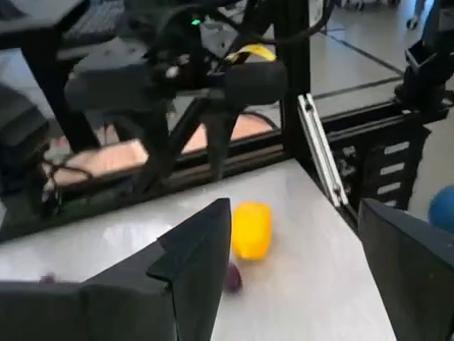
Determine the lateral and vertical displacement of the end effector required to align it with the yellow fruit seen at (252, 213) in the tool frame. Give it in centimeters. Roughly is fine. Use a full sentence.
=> The alignment correction needed for the yellow fruit seen at (252, 213) in the gripper's own frame is 3cm to the left and 11cm down.
